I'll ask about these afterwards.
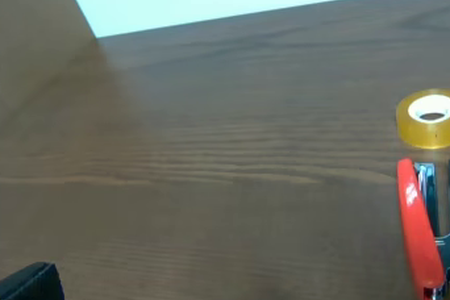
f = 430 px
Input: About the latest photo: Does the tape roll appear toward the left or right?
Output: right
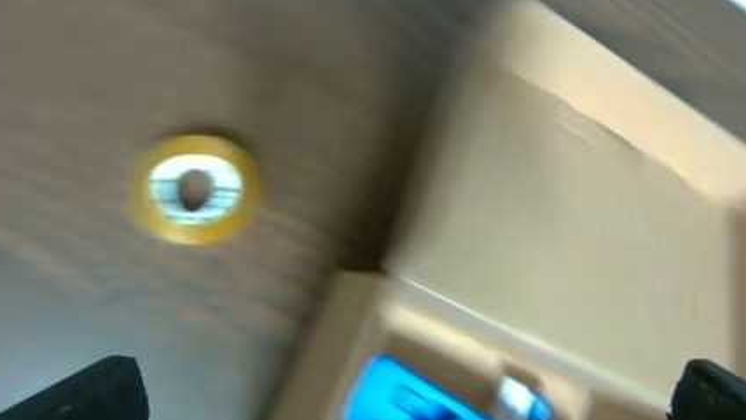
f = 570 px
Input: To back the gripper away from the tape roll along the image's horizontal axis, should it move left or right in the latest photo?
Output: right
